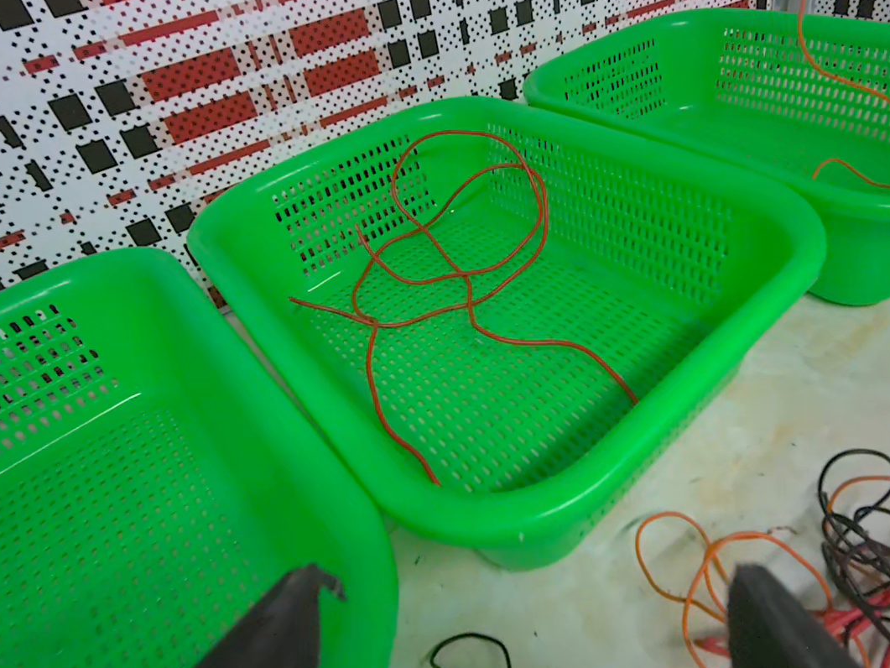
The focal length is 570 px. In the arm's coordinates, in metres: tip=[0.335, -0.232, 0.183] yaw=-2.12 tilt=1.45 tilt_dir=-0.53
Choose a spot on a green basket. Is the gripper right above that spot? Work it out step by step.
Green basket: at (11, 511)
Where the gripper would land: below the image
Offset right in the image ~ -0.338 m
Offset up in the image ~ 0.166 m
Image right, in the arm's axes = (cos(yaw), sin(yaw)) = (cos(-2.12), sin(-2.12)) = (-0.522, -0.853)
Image up, in the arm's axes = (-sin(yaw), cos(yaw)) = (0.853, -0.522)
Move = offset right * image right + offset up * image up = -0.338 * (-0.522, -0.853) + 0.166 * (0.853, -0.522) = (0.318, 0.202) m
Goal = tip + move = (0.335, -0.232) + (0.318, 0.202) = (0.653, -0.030) m
Length of the move = sqrt(0.318**2 + 0.202**2) = 0.377 m
Lined up (within 0.02 m)? 0.377 >= 0.02, so no
